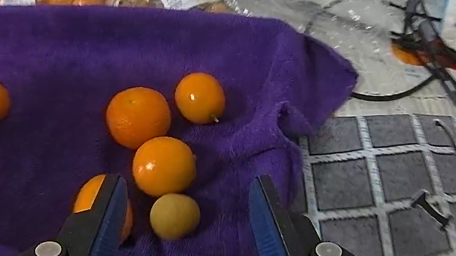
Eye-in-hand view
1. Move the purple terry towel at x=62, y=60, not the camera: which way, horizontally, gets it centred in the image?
right
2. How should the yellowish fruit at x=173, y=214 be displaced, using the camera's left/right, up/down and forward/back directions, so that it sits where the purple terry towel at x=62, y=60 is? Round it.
0.10 m left, 0.09 m up, 0.12 m forward
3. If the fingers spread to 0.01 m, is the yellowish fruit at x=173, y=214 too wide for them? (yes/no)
yes
